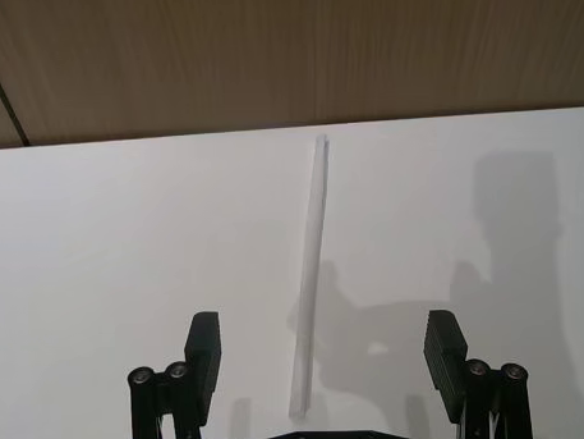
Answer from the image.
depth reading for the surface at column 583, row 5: 34.7cm
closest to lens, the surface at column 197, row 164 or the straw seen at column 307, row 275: the straw seen at column 307, row 275
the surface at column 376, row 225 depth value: 31.5cm
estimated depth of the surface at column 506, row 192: 33.3cm
